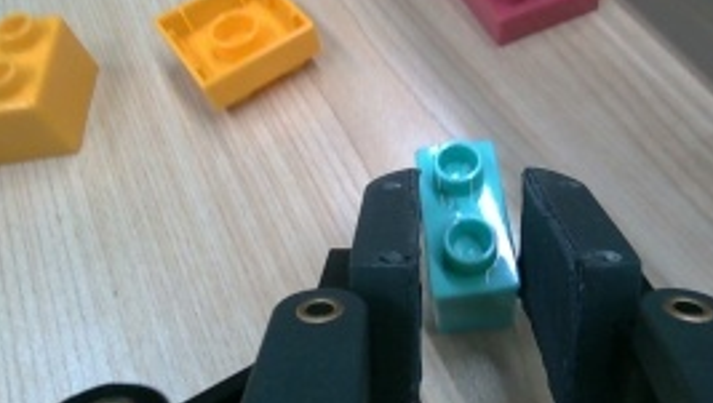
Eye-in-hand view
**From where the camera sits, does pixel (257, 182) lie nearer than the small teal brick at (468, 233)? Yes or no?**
No.

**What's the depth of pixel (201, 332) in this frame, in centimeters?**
12.3 cm.

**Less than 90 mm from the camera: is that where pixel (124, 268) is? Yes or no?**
No.

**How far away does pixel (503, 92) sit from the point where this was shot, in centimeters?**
14.1 cm.

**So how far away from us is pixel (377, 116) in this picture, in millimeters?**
144 mm.

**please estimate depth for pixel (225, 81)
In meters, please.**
0.143 m.

